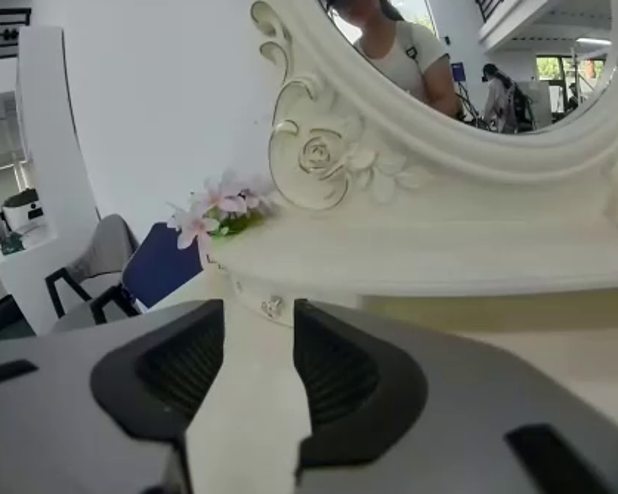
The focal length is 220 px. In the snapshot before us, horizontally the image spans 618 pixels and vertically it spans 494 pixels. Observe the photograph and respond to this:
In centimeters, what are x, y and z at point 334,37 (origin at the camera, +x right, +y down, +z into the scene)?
(4.2, -22.7, 18.6)

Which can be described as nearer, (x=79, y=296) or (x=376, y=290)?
(x=376, y=290)

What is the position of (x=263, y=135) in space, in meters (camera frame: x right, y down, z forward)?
(-0.069, -0.181, 0.329)

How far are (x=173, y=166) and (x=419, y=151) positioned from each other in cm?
51.0

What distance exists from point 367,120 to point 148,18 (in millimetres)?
576

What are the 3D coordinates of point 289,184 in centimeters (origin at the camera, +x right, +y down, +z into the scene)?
(-2.7, -9.0, 31.3)

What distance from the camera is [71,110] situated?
0.587 meters

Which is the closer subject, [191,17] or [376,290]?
[376,290]

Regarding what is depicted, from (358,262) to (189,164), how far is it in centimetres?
41.7

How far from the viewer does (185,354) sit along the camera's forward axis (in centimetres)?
7.7

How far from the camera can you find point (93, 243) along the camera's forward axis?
76.5 cm

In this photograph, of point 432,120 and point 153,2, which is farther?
point 153,2

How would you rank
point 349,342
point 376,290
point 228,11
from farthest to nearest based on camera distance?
point 228,11 > point 376,290 > point 349,342

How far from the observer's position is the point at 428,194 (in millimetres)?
256

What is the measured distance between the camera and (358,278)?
19.9cm

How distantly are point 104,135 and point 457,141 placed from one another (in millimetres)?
1011

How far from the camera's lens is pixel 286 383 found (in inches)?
8.50

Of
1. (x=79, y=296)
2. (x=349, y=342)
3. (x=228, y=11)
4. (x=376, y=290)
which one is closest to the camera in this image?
(x=349, y=342)

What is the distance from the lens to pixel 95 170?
2.253 ft

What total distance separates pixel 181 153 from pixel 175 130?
0.054 metres

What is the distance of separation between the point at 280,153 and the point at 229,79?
0.583ft

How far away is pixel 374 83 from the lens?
0.202m

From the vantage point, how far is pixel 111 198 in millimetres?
703
